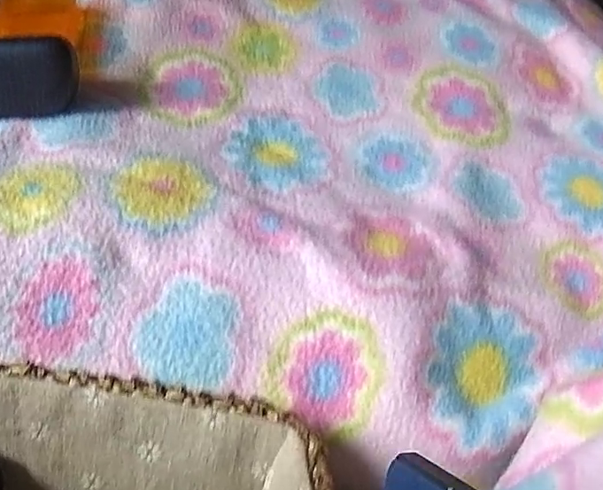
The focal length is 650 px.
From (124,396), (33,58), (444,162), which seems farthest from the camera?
(444,162)

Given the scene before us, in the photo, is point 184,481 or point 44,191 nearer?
point 184,481

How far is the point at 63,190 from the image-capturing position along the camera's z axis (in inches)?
12.09

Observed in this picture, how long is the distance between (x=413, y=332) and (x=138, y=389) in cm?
11.6

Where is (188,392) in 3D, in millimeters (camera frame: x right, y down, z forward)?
(-43, 57, 249)

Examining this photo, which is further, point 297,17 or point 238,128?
point 297,17

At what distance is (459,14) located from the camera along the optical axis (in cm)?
49.2

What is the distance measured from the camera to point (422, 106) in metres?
0.43

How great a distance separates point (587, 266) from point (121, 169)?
0.833 ft

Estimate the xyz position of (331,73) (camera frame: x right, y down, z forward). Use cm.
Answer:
(2.3, -11.6, 44.1)

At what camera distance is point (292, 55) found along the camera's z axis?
0.45 m

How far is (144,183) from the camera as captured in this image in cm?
32.6

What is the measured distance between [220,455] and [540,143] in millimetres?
295

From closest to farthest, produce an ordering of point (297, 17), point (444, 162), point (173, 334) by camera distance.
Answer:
point (173, 334), point (444, 162), point (297, 17)

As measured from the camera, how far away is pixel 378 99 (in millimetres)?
430

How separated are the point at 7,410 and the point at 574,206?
1.048ft

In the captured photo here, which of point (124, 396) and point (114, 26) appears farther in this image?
point (114, 26)

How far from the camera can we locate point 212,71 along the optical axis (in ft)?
1.41

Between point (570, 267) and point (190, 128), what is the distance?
0.760 ft

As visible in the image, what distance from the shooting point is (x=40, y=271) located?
0.911 feet

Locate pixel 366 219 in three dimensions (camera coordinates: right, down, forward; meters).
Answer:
(0.033, -0.013, 0.337)

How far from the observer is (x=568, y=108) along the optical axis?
1.479ft

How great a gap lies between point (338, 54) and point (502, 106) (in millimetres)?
120
